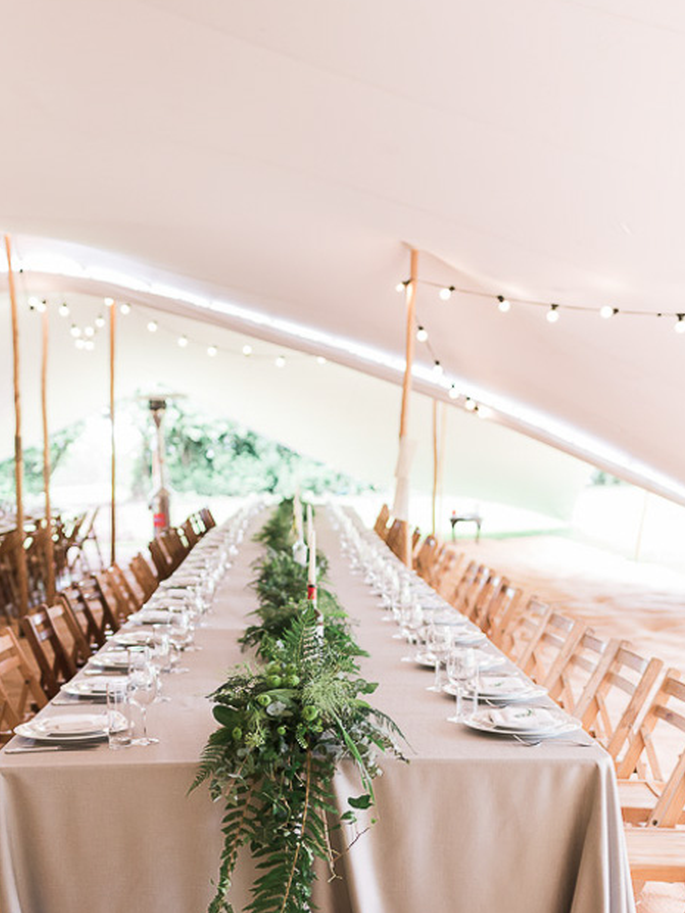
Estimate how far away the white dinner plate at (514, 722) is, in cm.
282.0
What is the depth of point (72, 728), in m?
2.848
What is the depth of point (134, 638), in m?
4.189
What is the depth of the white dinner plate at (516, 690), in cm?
325.2
